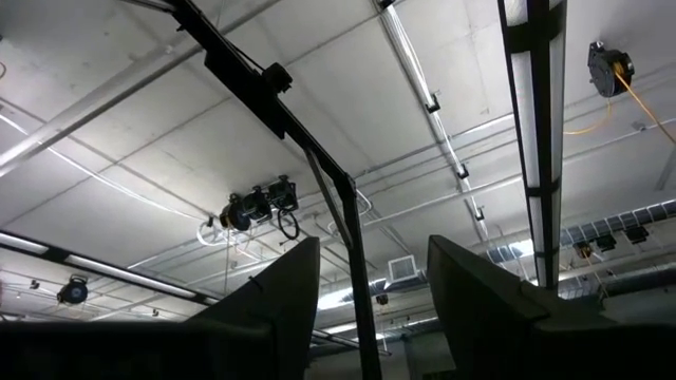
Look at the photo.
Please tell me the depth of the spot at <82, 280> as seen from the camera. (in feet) 14.3
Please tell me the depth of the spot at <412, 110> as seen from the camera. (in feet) 8.6
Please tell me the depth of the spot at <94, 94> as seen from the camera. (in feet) 6.8
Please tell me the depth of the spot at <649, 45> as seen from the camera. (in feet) 7.5
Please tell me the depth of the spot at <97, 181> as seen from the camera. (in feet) 9.4
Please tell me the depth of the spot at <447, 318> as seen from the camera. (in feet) 0.3
